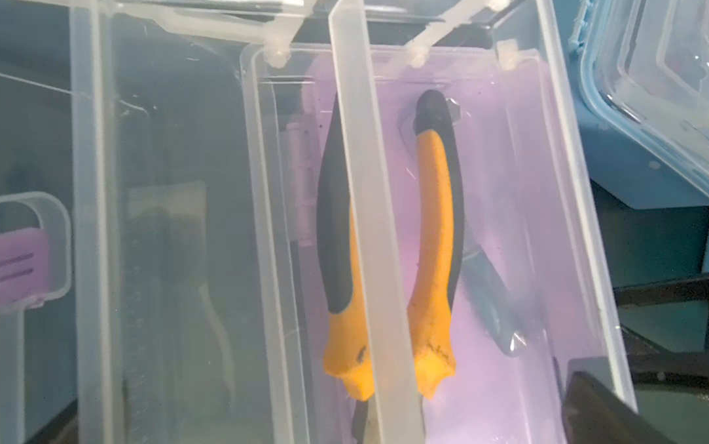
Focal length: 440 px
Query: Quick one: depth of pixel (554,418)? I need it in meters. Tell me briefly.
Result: The distance from the camera to pixel (554,418) is 0.106 meters.
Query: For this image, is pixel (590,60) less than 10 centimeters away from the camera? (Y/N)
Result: N
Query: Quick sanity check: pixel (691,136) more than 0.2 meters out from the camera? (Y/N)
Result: Y
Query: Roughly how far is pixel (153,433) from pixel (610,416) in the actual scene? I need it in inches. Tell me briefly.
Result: The distance from pixel (153,433) to pixel (610,416) is 3.3 inches.
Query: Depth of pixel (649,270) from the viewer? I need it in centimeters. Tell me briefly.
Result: From the lens, pixel (649,270) is about 35.0 centimeters away.
